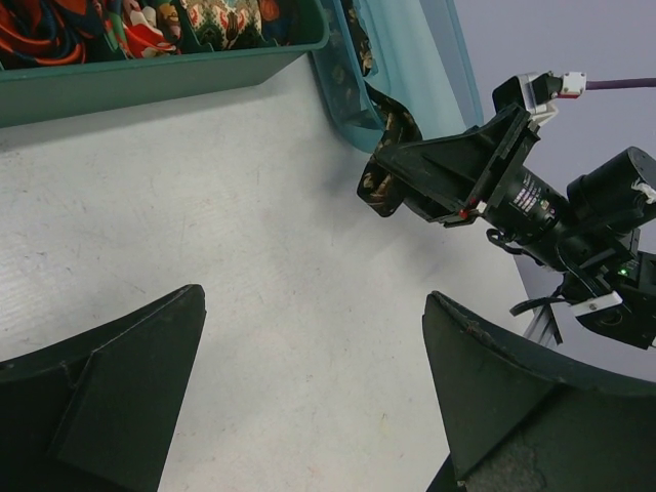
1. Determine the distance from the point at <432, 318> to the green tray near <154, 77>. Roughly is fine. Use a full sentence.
The distance from the point at <432, 318> to the green tray near <154, 77> is 22 cm.
